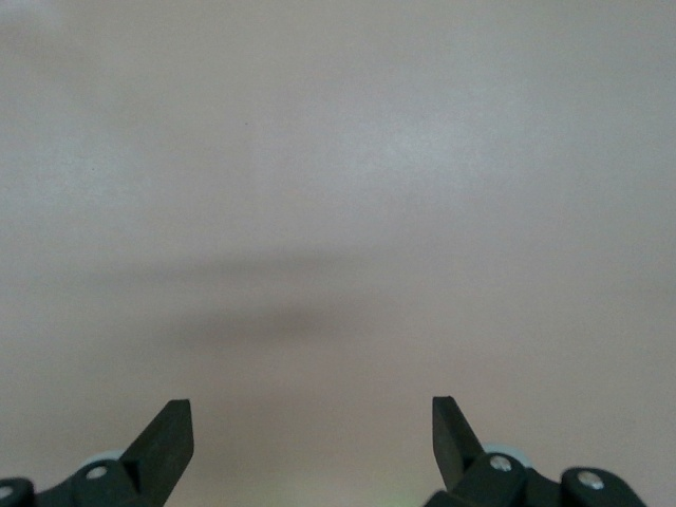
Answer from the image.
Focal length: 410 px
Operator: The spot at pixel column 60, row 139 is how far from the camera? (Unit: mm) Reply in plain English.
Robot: 609 mm.
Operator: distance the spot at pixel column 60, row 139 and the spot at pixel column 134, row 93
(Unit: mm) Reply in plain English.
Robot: 136 mm or so.
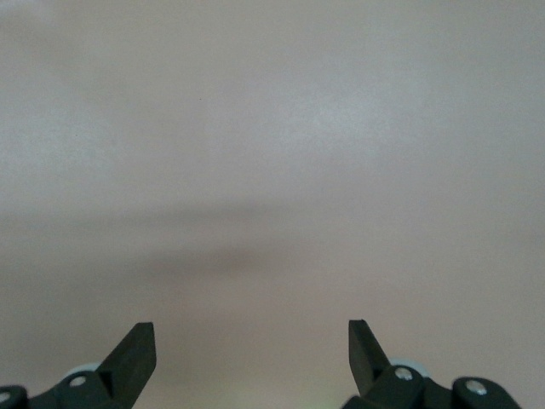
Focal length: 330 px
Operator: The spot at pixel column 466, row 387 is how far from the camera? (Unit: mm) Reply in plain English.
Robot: 97 mm.
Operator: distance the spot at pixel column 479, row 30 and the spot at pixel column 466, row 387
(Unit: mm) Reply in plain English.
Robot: 655 mm or so.
